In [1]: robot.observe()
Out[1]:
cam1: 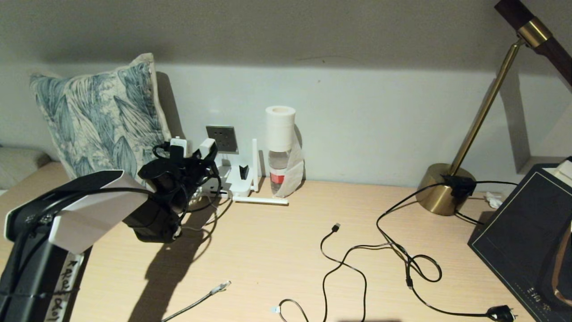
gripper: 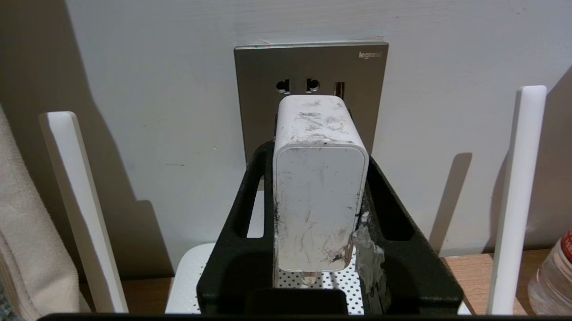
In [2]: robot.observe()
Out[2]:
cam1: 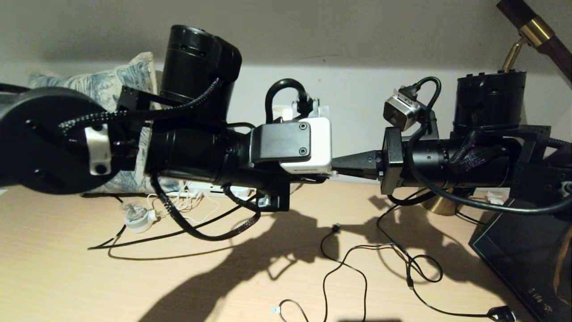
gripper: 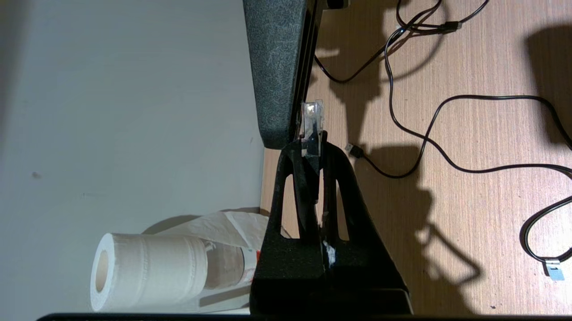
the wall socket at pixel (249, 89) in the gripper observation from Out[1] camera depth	17.2 centimetres
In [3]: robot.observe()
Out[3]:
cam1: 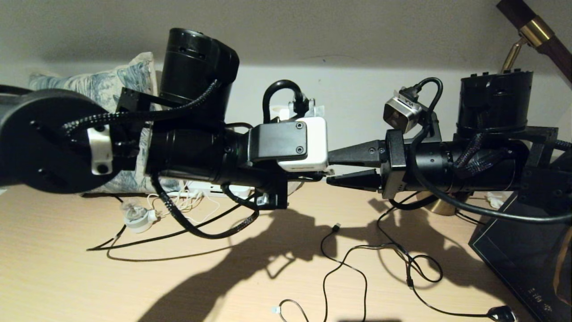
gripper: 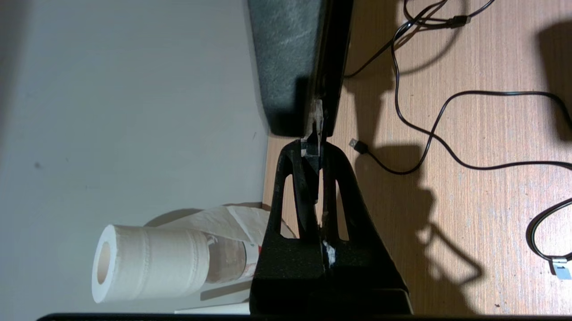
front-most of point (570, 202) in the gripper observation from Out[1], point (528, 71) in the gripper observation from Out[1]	point (528, 71) in the gripper observation from Out[1]
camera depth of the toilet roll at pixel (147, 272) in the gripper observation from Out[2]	30.7 centimetres
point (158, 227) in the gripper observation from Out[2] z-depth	43.3 centimetres
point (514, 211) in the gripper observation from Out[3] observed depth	29.6 centimetres
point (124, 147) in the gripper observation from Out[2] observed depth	41.0 centimetres
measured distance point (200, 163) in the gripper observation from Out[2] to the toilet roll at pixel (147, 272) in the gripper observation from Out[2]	22.5 centimetres
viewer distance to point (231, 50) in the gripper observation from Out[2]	58.1 centimetres
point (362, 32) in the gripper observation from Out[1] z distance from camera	16.9 centimetres
